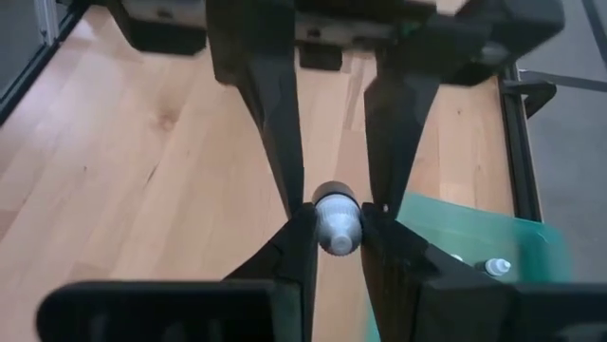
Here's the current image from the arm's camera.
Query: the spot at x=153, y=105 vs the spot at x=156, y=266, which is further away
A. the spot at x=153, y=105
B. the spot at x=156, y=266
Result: A.
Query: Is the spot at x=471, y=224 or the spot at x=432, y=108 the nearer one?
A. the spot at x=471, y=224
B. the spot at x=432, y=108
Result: A.
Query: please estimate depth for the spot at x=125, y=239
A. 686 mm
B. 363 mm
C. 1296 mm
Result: B.
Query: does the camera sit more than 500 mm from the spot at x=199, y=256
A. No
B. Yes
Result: A.
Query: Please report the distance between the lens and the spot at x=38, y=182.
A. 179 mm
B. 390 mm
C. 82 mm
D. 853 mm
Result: B.
